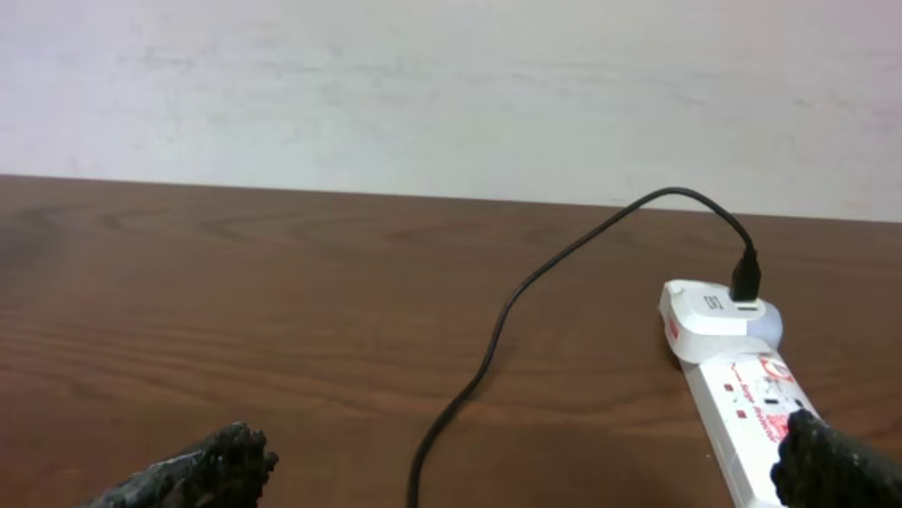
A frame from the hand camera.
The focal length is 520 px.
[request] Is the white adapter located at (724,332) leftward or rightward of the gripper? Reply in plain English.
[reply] Right.
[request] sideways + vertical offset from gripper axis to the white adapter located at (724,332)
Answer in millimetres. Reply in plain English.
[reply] Go 137 mm to the right and 97 mm down.
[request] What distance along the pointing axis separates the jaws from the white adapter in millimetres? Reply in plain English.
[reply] 217 mm along the approach axis.
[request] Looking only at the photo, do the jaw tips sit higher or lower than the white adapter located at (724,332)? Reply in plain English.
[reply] In the photo, the jaw tips appear lower than the white adapter located at (724,332).
